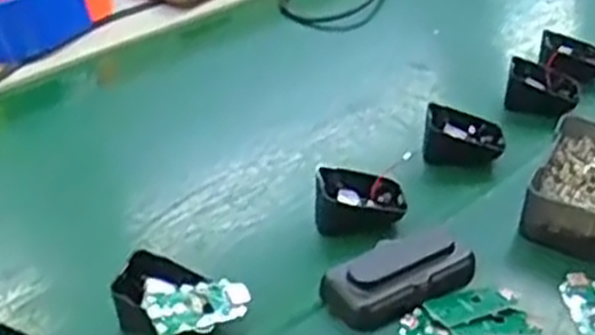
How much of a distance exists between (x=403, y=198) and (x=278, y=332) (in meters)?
0.16

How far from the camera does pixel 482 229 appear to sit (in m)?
0.65

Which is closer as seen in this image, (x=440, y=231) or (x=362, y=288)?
(x=362, y=288)

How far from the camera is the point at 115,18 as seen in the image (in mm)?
908

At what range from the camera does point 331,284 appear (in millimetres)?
587

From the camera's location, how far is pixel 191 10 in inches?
37.22

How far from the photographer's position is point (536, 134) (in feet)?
2.58

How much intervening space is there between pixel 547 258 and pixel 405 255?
11.2cm

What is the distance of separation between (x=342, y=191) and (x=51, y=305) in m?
0.22

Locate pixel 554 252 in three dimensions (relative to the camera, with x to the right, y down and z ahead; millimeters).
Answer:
(189, 62, 632)

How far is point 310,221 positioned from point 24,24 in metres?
0.37

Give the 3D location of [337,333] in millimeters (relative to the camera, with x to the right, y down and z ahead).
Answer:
(27, 107, 575)

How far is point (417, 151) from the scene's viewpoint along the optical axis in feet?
2.38

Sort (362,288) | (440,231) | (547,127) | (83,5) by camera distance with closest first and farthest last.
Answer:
(362,288) → (440,231) → (547,127) → (83,5)

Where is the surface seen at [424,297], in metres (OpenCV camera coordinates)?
(0.085, 0.087, 0.586)

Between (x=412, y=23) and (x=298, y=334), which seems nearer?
(x=298, y=334)

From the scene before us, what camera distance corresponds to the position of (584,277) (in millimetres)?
605

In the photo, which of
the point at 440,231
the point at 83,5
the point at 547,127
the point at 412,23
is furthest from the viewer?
the point at 412,23

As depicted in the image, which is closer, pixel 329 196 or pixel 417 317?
pixel 417 317

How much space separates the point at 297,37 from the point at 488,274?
43.1cm

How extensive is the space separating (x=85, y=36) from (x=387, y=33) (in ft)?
1.09

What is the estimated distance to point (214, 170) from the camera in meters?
0.73

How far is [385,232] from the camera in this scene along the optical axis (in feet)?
2.13
